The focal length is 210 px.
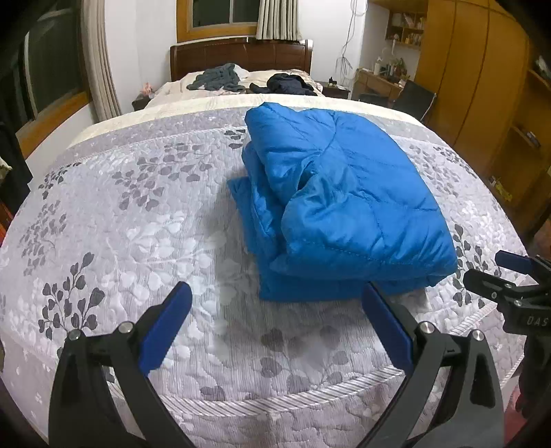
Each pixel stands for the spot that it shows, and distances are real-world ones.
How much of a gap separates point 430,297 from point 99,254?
459 mm

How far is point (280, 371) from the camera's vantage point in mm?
166

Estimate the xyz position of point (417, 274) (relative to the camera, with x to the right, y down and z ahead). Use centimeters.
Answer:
(12.3, 4.2, 15.3)

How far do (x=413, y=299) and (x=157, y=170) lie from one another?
460 mm

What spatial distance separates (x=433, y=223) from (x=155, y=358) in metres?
0.226

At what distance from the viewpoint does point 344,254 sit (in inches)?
5.20

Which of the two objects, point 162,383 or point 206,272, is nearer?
point 162,383

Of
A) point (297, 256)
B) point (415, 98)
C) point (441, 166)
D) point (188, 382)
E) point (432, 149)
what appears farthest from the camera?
point (415, 98)

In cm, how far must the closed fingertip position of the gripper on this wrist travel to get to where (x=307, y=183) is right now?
7.4

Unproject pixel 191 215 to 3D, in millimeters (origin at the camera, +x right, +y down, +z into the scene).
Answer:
(-120, -16, 280)

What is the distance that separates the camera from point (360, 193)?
6.37 inches

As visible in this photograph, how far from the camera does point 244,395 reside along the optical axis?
0.485 ft

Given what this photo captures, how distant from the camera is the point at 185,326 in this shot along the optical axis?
0.186 m

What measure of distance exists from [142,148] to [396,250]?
513mm

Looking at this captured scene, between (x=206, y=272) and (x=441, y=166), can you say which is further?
(x=441, y=166)

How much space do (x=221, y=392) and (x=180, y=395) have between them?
1.70 inches

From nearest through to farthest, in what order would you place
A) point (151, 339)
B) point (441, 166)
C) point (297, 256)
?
1. point (151, 339)
2. point (297, 256)
3. point (441, 166)

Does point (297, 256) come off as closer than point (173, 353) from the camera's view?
Yes

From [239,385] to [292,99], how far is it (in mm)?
755

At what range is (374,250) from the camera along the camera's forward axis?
135 millimetres

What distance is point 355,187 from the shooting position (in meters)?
0.164

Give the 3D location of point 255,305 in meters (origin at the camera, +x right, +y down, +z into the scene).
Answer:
(-0.023, 0.081, 0.209)

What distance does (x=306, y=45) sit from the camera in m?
1.908

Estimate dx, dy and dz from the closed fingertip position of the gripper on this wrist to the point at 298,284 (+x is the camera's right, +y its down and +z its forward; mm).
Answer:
(18, 15, 45)

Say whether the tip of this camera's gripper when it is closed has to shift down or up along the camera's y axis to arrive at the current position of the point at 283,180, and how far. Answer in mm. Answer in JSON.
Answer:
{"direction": "up", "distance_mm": 71}

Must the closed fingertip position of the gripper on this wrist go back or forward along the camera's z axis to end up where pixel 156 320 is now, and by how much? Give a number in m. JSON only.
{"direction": "back", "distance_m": 0.059}

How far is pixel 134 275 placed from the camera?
21.5 cm
